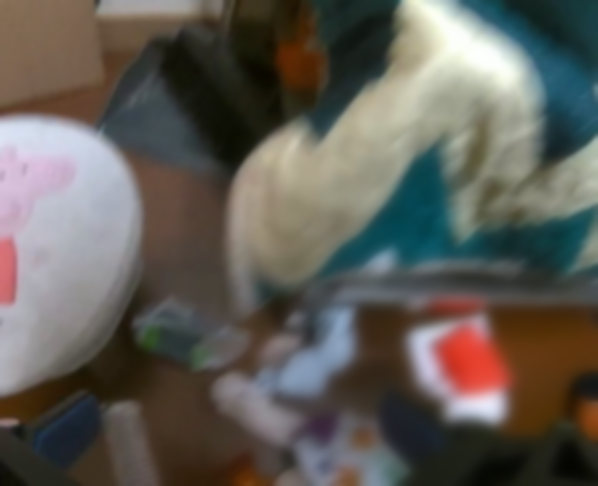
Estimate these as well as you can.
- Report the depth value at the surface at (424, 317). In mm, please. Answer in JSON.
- {"answer_mm": 555}
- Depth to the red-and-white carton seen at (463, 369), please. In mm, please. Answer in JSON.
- {"answer_mm": 502}
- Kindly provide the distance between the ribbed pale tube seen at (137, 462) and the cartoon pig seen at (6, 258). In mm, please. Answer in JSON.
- {"answer_mm": 253}
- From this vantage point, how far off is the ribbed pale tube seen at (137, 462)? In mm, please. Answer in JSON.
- {"answer_mm": 391}
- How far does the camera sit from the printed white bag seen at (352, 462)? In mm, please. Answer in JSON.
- {"answer_mm": 395}
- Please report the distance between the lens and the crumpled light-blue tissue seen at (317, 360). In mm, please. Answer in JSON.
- {"answer_mm": 463}
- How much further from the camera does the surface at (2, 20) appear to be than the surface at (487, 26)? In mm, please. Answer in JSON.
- {"answer_mm": 248}
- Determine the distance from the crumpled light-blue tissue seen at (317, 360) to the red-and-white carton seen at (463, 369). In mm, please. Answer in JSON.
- {"answer_mm": 193}
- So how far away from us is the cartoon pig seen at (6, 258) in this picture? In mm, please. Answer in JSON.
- {"answer_mm": 285}
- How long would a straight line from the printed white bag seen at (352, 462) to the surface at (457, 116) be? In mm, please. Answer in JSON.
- {"answer_mm": 346}
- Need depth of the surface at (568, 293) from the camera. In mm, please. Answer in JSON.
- {"answer_mm": 489}
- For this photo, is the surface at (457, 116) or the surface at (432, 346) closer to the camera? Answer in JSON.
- {"answer": "surface at (457, 116)"}
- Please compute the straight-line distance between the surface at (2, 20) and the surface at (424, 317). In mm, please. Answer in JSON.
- {"answer_mm": 698}
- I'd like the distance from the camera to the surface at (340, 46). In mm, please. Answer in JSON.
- {"answer_mm": 253}
